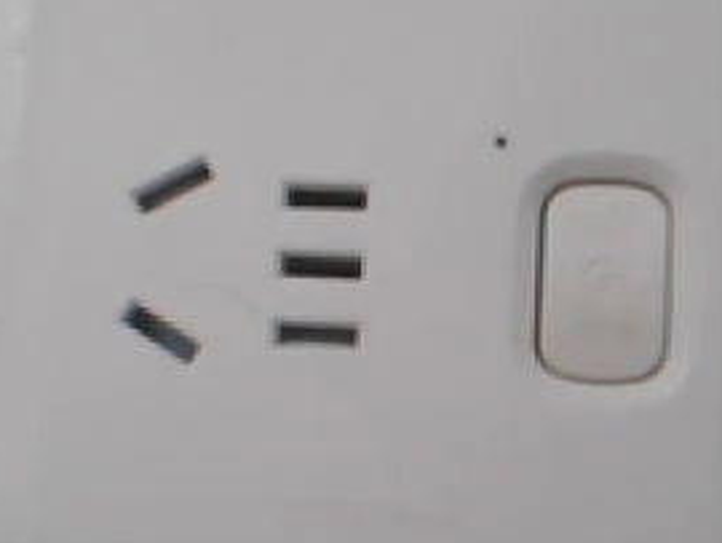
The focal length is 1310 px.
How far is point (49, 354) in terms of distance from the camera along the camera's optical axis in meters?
0.118

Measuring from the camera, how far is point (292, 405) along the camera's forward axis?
114 millimetres

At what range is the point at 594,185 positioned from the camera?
11.5 cm

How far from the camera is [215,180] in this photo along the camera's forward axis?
0.391 feet

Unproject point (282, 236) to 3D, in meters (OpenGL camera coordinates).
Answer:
(-0.007, 0.003, -0.117)

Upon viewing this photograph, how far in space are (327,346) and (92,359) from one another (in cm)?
2.1

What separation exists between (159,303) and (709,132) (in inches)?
1.99

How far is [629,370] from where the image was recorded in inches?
4.38

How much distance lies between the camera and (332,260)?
0.116 m

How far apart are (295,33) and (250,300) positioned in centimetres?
2.5

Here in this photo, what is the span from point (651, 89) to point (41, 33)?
2.24 inches

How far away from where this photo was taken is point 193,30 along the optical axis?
12.3 cm

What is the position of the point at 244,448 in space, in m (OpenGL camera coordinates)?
(-0.010, -0.015, -0.113)

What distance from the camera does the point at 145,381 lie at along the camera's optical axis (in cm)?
11.6

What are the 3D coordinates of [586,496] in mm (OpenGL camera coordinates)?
(19, -19, -109)

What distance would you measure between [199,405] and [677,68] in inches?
2.02

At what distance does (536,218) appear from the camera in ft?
0.377

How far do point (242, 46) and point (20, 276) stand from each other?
29 mm
